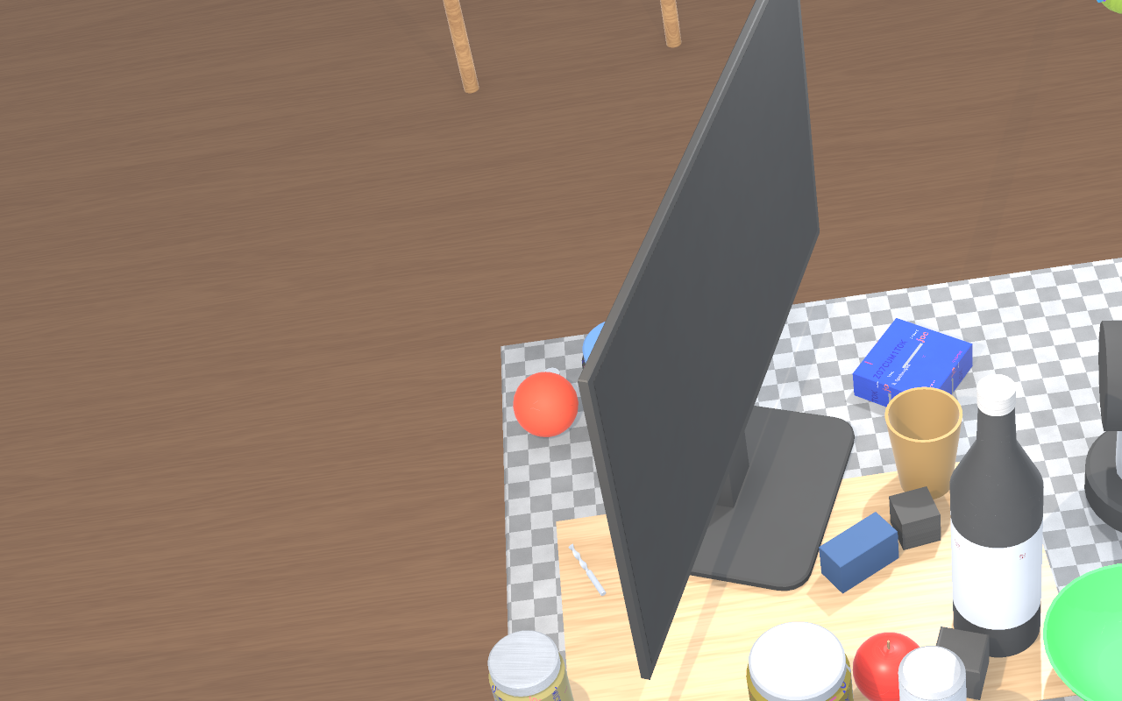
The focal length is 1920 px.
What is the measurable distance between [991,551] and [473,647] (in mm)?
1124

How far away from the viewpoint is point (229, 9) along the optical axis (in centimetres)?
383.2

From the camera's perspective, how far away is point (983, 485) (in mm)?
1552

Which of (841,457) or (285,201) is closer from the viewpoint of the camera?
(841,457)

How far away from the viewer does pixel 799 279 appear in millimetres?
1936

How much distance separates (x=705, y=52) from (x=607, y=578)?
1833 millimetres

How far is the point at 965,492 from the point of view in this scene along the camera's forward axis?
61.66 inches

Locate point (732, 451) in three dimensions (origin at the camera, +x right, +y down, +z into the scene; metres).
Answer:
(0.159, 0.094, 1.772)

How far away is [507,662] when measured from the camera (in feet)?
5.187

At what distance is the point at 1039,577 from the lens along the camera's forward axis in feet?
5.375

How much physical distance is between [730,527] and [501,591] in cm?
86.7

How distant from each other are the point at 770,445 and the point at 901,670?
1.318 ft

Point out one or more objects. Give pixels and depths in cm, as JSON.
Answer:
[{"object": "box", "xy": [912, 363], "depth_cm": 191.4}, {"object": "jar", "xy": [528, 669], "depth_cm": 157.2}]

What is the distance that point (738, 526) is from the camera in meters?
1.827

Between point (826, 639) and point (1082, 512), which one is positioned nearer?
point (826, 639)

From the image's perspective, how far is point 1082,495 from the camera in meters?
1.802

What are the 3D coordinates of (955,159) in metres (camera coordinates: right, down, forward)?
(0.649, -0.313, 3.147)

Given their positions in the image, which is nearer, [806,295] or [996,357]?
[996,357]
